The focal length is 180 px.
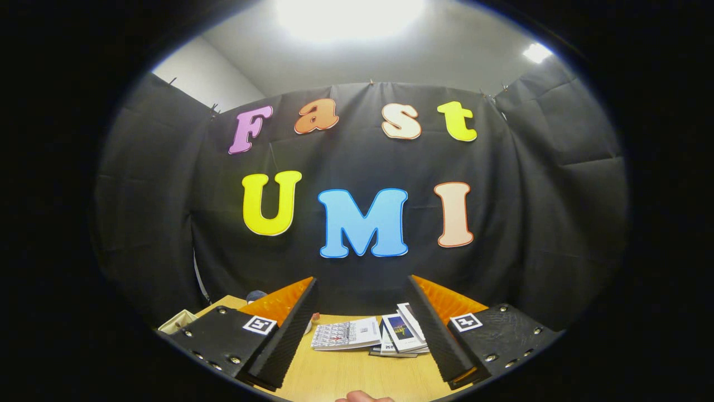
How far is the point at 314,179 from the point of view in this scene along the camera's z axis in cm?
77.2

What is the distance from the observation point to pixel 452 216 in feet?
2.40

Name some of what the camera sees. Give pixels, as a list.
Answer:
- tabletop (346, 374)

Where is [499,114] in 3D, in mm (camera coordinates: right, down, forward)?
(912, -719, 798)

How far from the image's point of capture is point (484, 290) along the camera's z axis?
0.69 m

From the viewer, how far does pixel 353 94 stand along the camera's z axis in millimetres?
823

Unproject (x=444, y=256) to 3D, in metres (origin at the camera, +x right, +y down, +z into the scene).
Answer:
(0.355, 0.239, 0.713)

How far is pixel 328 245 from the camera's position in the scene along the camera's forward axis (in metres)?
0.74

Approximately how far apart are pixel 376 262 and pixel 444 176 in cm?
52.3

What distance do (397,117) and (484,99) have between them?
74.5 cm

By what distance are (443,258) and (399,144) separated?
0.61 metres

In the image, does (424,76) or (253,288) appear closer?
(253,288)

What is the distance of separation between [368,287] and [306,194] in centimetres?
53.4

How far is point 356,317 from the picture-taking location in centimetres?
70.2

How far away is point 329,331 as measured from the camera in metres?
0.52

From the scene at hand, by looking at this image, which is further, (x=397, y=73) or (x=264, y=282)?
(x=397, y=73)

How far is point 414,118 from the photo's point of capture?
804 mm
